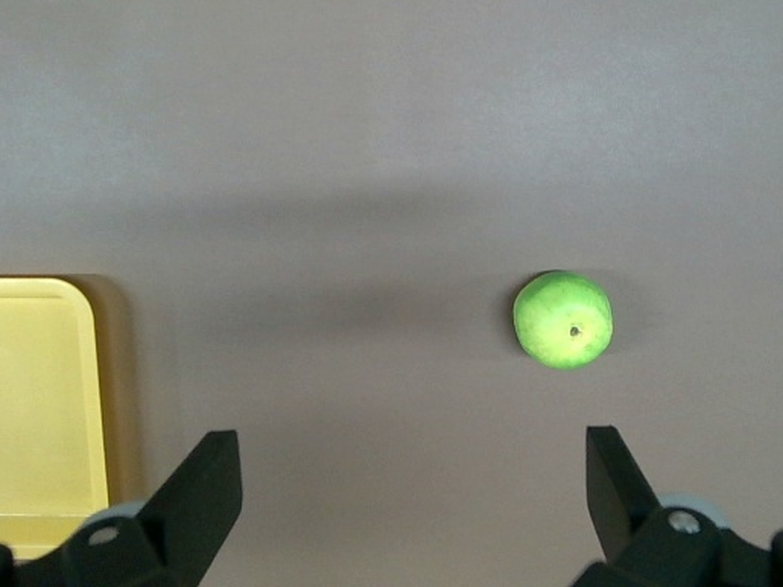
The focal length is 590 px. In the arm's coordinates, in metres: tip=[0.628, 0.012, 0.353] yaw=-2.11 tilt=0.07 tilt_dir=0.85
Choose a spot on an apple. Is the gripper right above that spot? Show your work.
Apple: pixel (561, 312)
Spot straight below the gripper: (462, 250)
Offset right in the picture: about 0.078 m
Offset up in the picture: about -0.039 m
Picture right, in the arm's axes = (cos(yaw), sin(yaw)) = (cos(-2.11), sin(-2.11)) = (-0.513, -0.858)
Picture up, in the arm's axes = (-sin(yaw), cos(yaw)) = (0.858, -0.513)
Move = offset right * picture right + offset up * picture up = 0.078 * (-0.513, -0.858) + (-0.039) * (0.858, -0.513) = (-0.073, -0.047) m
New position = tip + move = (0.628, 0.012) + (-0.073, -0.047) = (0.555, -0.035) m
Length of the move = sqrt((-0.073)^2 + (-0.047)^2) = 0.087 m
Lined up (within 0.02 m)? 0.087 >= 0.02, so no
